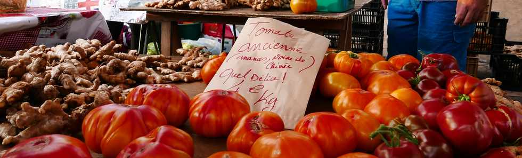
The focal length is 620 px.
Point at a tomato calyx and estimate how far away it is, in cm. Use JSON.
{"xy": [394, 135], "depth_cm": 85.5}
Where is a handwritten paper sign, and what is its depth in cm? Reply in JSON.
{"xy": [273, 68], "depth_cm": 120.8}
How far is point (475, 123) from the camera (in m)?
0.915
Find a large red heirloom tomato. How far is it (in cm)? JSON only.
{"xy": [162, 101], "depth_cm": 102.6}
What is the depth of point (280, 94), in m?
1.155
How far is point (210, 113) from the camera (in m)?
0.999
